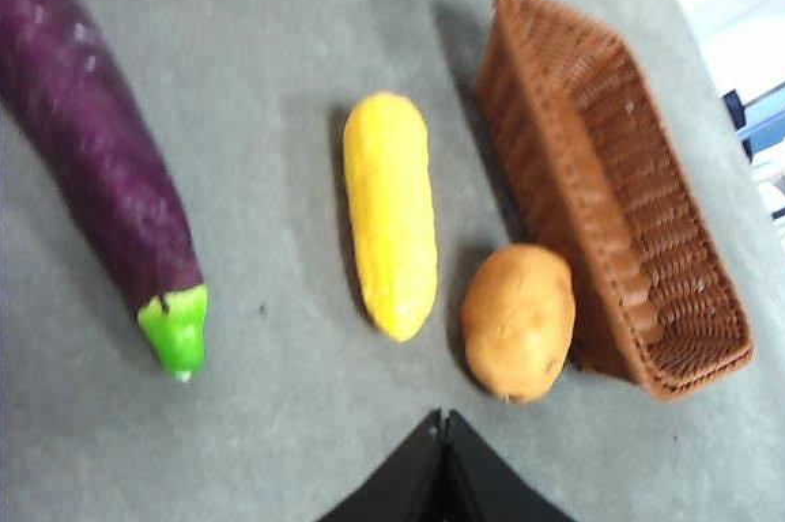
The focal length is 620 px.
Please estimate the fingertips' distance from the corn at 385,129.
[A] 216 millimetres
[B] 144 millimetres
A
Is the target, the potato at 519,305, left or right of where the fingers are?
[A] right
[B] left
A
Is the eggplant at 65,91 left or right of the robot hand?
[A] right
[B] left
B
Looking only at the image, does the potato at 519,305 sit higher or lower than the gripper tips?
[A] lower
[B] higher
B
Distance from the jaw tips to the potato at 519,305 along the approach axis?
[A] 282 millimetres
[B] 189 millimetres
B
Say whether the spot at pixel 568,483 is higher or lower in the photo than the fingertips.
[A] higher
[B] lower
B
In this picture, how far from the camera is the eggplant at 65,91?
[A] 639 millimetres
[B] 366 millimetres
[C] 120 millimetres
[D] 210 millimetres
D
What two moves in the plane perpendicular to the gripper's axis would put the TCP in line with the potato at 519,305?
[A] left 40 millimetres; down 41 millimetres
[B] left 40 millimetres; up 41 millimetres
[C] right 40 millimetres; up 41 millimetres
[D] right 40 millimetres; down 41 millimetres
D
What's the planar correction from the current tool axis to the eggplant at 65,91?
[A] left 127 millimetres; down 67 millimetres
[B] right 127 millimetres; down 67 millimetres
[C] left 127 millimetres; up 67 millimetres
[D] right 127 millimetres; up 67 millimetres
C
